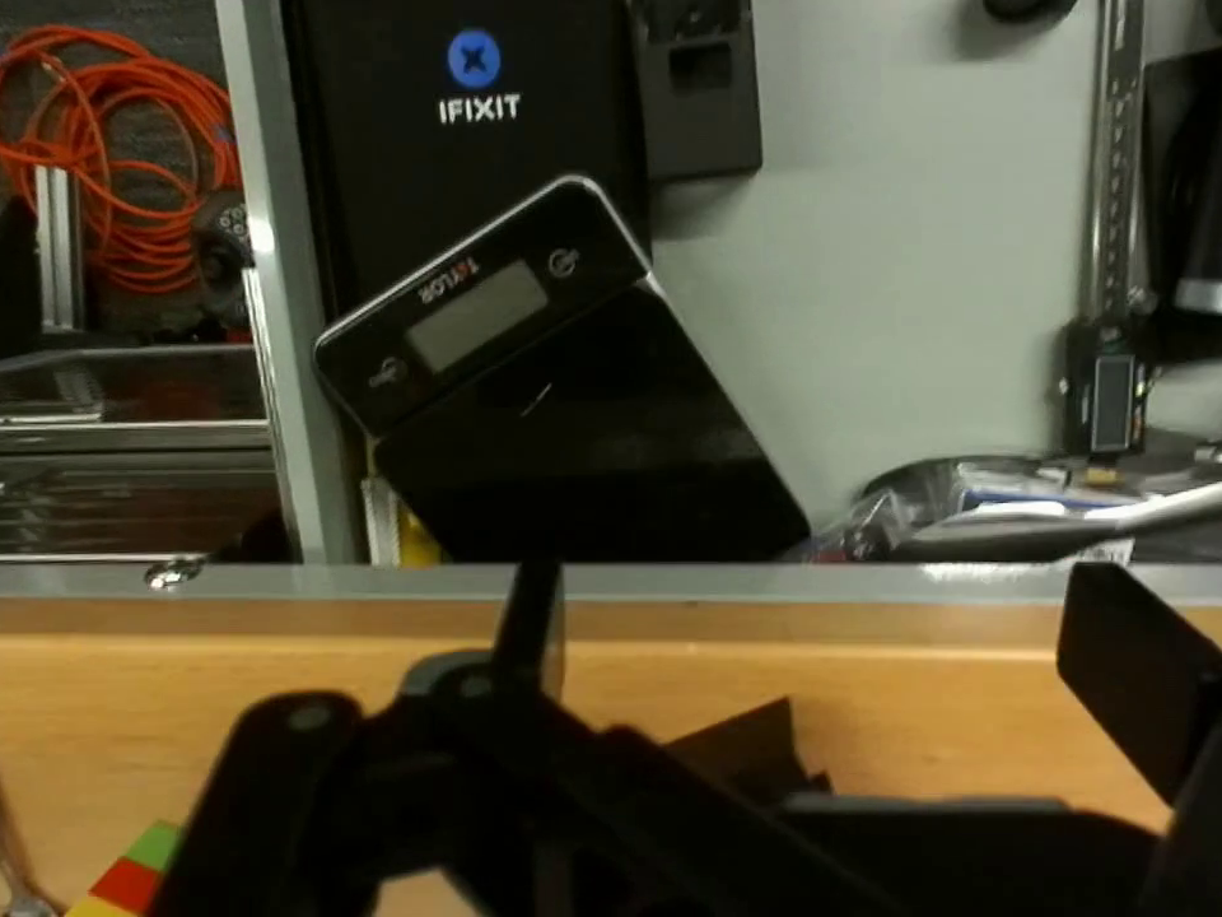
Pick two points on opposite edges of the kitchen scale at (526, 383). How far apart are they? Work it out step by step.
Physical size ≈ 14.3 cm
Edges: (423, 522), (695, 350)
Size in pixels = √((695 − 423)² + (522 − 350)²) = 322 px
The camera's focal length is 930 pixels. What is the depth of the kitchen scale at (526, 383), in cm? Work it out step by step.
Depth = focal length × physical size / size in pixels = 930 × 14.3 / 322 = 41.3 cm
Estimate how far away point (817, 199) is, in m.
0.407
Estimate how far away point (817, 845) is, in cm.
8.4
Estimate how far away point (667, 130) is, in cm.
36.5
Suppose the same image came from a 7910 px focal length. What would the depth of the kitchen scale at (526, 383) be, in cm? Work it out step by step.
Depth = focal length × physical size / size in pixels = 7910 × 14.3 / 322 = 351.3 cm
